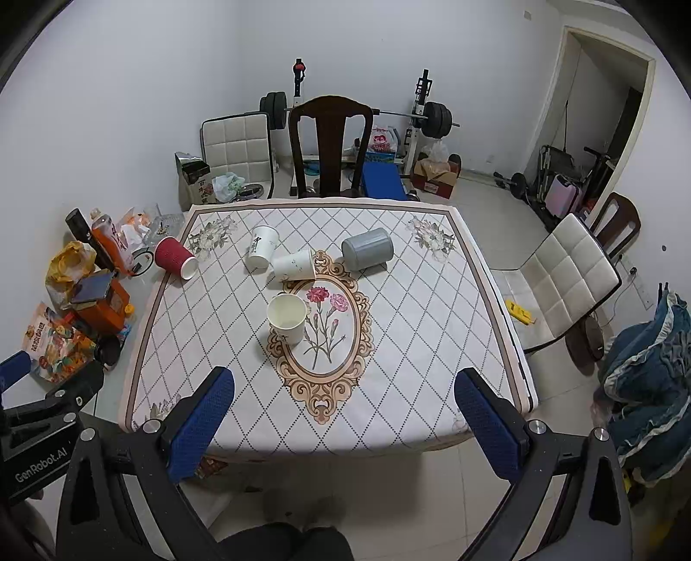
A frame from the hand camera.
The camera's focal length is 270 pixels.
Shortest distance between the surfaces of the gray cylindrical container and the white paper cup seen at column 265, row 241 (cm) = 16.1
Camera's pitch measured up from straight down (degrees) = 39
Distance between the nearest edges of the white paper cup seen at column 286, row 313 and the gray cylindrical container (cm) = 16.9
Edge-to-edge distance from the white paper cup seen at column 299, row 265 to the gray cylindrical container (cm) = 8.0
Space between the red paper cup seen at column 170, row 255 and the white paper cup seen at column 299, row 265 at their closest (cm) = 21.3
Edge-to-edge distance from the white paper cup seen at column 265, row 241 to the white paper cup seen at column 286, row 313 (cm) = 15.1
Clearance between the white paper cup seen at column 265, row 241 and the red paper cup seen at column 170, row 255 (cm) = 13.9
